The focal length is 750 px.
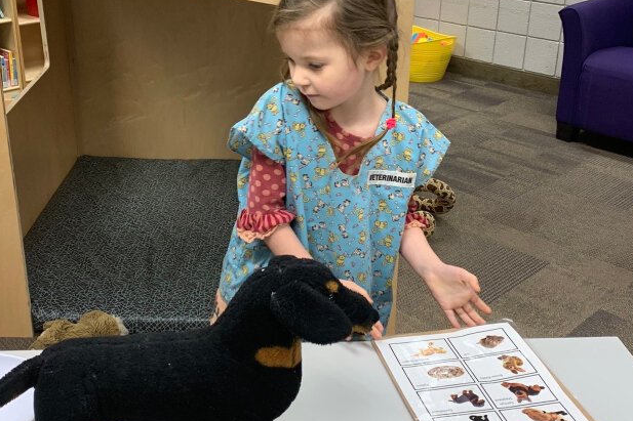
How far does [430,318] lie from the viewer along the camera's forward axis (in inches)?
83.0

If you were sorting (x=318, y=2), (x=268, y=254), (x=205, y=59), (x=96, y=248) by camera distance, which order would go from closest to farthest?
(x=318, y=2), (x=268, y=254), (x=96, y=248), (x=205, y=59)

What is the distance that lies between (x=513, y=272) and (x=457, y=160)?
983 millimetres

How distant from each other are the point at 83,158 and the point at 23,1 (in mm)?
1548

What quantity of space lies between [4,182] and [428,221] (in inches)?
51.3

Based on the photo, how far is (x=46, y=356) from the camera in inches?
29.3

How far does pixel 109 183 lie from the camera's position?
2584 mm

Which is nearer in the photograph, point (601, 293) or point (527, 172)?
point (601, 293)

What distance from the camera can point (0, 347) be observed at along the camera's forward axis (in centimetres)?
184

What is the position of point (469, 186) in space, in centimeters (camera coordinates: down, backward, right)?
(-9, -300, 61)

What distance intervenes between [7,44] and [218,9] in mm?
1597

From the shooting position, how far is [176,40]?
8.65 ft

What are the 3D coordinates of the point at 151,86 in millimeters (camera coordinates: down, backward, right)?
(-444, -2679, -591)

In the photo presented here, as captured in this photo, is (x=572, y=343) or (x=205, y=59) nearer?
(x=572, y=343)

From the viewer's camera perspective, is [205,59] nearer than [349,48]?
No

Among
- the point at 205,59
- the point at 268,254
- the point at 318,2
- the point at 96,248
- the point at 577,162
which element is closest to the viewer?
the point at 318,2

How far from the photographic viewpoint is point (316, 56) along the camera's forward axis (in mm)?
992

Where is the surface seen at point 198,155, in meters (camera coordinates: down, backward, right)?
(-0.21, -2.82, -0.44)

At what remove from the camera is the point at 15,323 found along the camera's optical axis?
6.09ft

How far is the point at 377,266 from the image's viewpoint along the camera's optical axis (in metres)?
1.25

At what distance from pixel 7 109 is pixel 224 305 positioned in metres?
1.18

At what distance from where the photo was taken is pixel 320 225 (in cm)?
119

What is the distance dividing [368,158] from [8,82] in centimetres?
290
